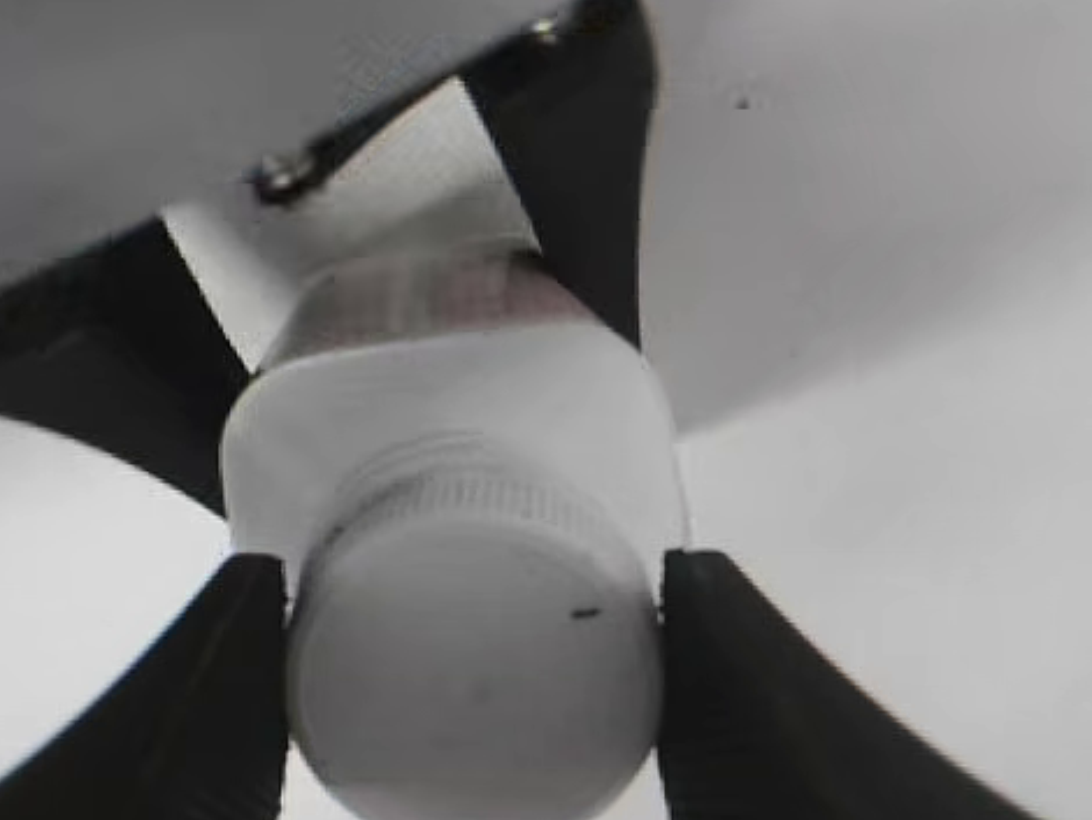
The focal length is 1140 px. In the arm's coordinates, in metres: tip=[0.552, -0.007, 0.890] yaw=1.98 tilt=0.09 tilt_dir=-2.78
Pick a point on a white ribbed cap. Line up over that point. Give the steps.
White ribbed cap: pixel (472, 686)
Where the gripper would land: (477, 640)
Error right in the picture: about -0.001 m
Error up in the picture: about 0.003 m
Picture right, in the arm's axes = (cos(yaw), sin(yaw)) = (cos(1.98), sin(1.98)) = (-0.398, 0.917)
Picture up, in the arm's axes = (-sin(yaw), cos(yaw)) = (-0.917, -0.398)
Move = error right * picture right + error up * picture up = -0.001 * (-0.398, 0.917) + 0.003 * (-0.917, -0.398) = (-0.002, -0.002) m
Goal = tip + move = (0.552, -0.007) + (-0.002, -0.002) = (0.550, -0.009) m
Length of the move = sqrt((-0.002)^2 + (-0.002)^2) = 0.003 m
Lined up before moving (within 0.02 m)? 0.003 < 0.02, so yes
